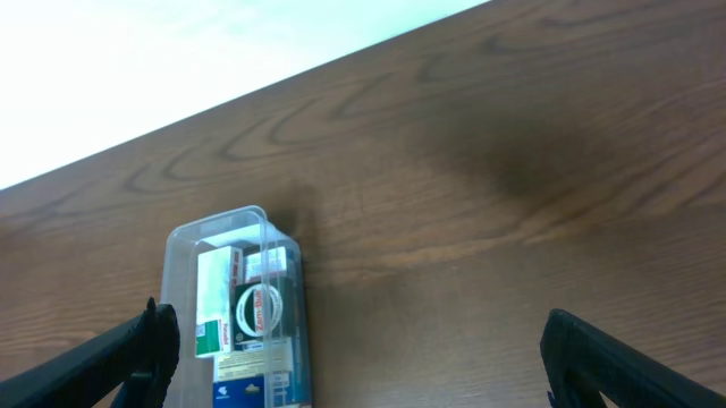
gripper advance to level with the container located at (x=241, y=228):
12.3 in.
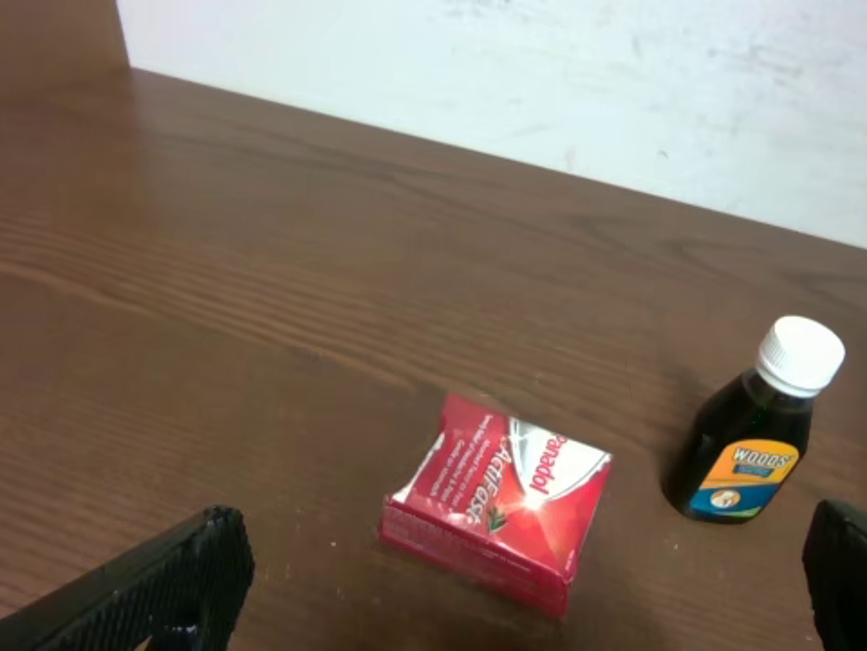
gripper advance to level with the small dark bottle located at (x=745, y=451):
5.5 in.
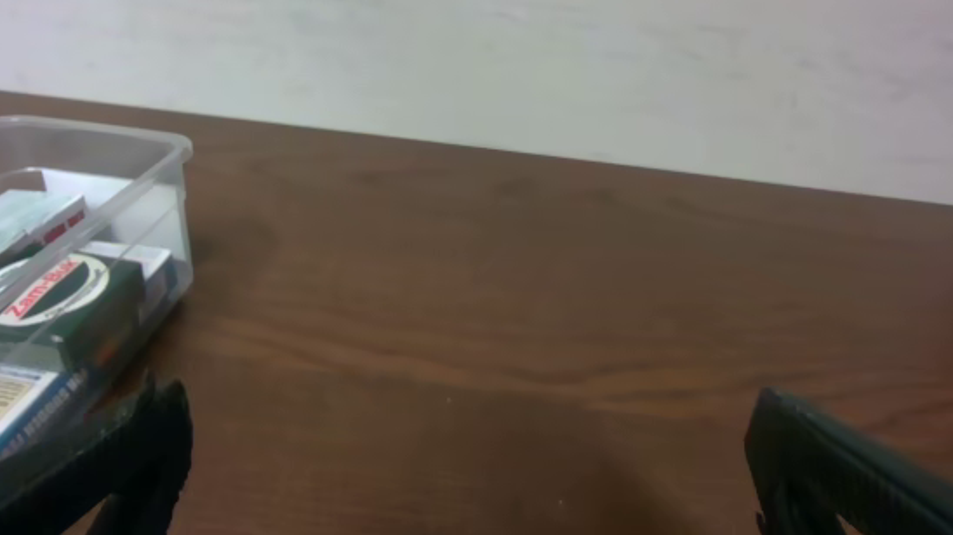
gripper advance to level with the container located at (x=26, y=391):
5.1 in.
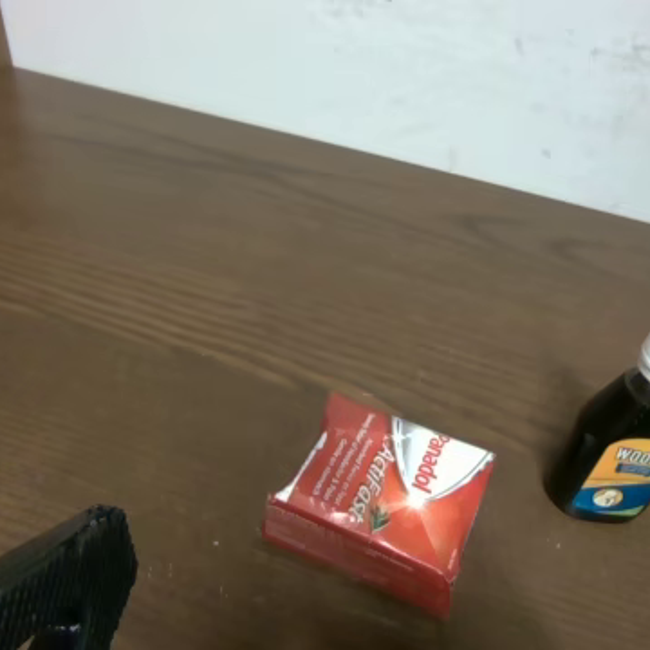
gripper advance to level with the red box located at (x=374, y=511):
4.5 in.
